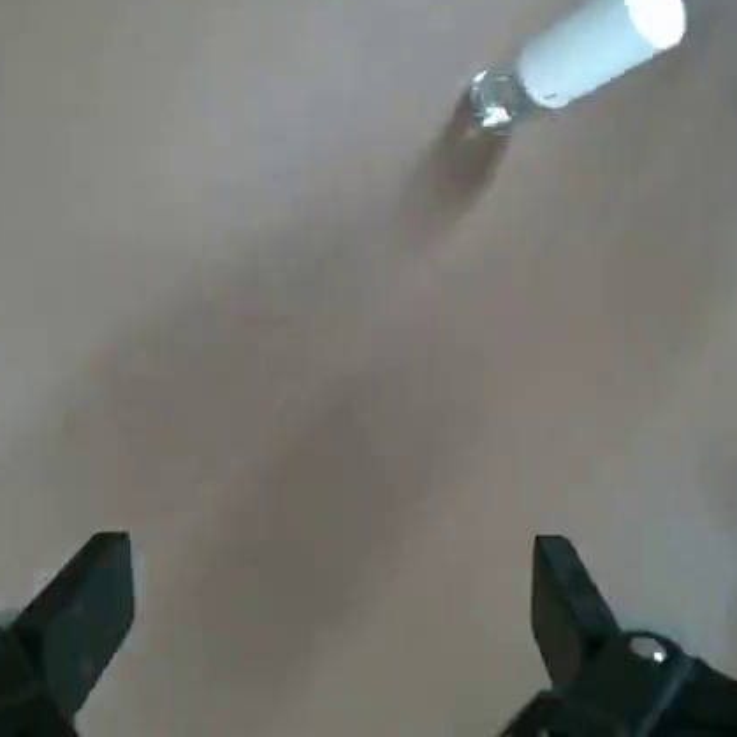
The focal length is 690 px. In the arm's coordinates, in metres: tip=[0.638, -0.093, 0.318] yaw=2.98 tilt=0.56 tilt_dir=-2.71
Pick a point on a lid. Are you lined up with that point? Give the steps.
Lid: at (609, 27)
Where the gripper would land: (137, 481)
Gap right in the picture ≈ 0.268 m
Gap up in the picture ≈ 0.305 m
Picture right, in the arm's axes = (cos(yaw), sin(yaw)) = (cos(2.98), sin(2.98)) = (-0.987, 0.161)
Picture up, in the arm's axes = (-sin(yaw), cos(yaw)) = (-0.161, -0.987)
Move = gap right × picture right + gap up × picture up = 0.268 × (-0.987, 0.161) + 0.305 × (-0.161, -0.987) = (-0.314, -0.258) m
Goal = tip + move = (0.638, -0.093) + (-0.314, -0.258) = (0.324, -0.351) m
Distance to move = √((-0.314)² + (-0.258)²) = 0.406 m
Lined up (within 0.02 m)? 0.406 ≥ 0.02, so no
